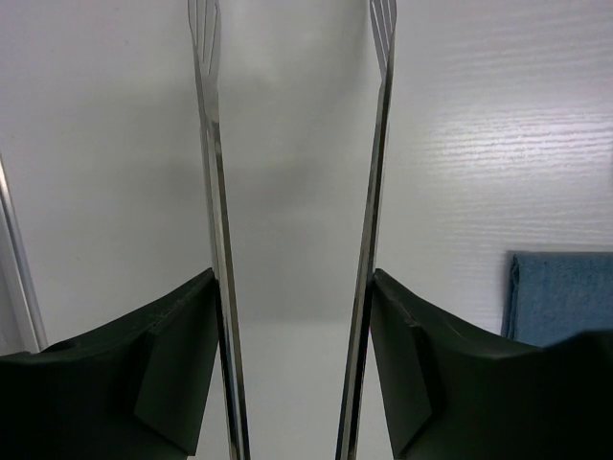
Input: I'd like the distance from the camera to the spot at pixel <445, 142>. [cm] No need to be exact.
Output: The depth is 20 centimetres.
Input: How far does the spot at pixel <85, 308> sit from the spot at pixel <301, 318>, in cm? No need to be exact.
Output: Roughly 15 centimetres.
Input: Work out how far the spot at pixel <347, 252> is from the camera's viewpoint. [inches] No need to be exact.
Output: The depth is 9 inches.
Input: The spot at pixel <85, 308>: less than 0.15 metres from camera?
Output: No.
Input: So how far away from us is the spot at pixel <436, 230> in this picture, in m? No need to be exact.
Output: Depth: 0.21 metres.
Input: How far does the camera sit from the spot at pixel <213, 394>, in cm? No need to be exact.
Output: That's 26 centimetres.
